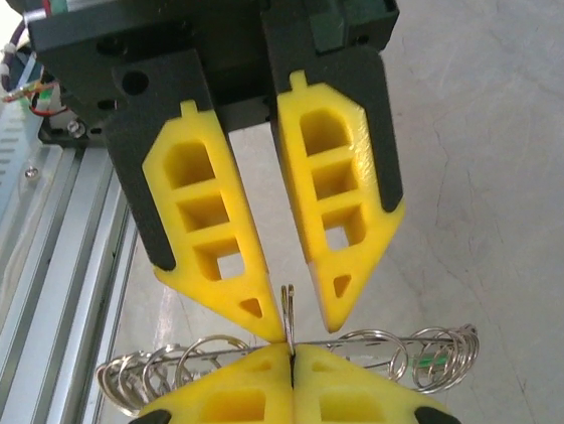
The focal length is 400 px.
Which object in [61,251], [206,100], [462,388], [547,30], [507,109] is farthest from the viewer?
[547,30]

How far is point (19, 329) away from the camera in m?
0.266

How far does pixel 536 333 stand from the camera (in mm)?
242

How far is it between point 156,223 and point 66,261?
0.233 metres

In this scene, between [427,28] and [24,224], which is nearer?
[24,224]

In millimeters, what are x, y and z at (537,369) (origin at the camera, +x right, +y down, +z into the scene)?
(154, 94, 233)

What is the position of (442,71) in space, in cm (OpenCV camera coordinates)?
(14.2, -12.4, 34.7)

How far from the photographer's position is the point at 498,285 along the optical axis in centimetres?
25.7

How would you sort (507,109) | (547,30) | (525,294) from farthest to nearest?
1. (547,30)
2. (507,109)
3. (525,294)

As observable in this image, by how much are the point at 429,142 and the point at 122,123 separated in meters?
0.272

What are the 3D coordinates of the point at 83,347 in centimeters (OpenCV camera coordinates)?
(-13.0, 8.9, 25.8)

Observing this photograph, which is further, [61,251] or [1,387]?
[61,251]

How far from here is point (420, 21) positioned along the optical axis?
0.377 meters

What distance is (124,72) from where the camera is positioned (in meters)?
0.094

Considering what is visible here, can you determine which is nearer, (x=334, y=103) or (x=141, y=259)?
(x=334, y=103)

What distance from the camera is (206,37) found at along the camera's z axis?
98 mm

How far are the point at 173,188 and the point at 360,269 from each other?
5.0 cm

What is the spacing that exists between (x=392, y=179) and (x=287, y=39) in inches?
1.64

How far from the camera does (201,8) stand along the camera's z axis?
91mm

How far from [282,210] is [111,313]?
0.138 m

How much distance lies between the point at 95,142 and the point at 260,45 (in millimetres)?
269

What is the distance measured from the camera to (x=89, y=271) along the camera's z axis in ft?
0.926

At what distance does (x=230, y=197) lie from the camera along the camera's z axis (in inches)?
3.71
